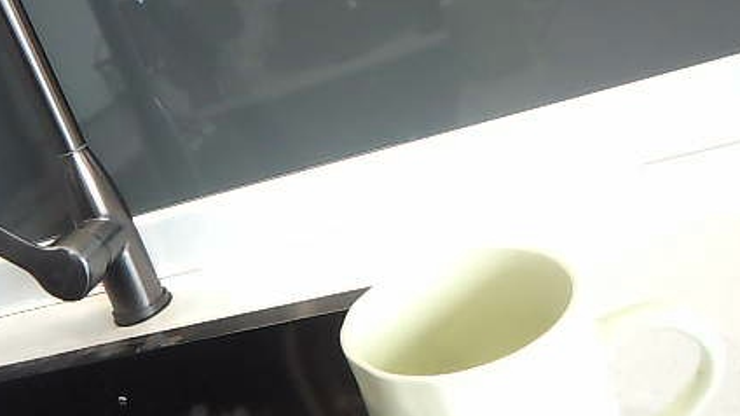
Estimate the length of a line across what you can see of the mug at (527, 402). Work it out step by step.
Real span ≈ 11.5 cm
Opposite edges: (365, 402), (705, 402)
Apparent span = 705 − 365 = 340 px
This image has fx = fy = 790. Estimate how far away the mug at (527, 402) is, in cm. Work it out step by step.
Distance from the camera = focal length × real span / apparent span = 790 × 11.5 / 340 = 26.7 cm
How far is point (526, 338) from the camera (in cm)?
30.6
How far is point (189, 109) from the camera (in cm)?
65.2
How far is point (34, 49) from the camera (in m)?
0.59
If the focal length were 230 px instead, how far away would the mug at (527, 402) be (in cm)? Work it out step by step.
Distance from the camera = focal length × real span / apparent span = 230 × 11.5 / 340 = 7.8 cm
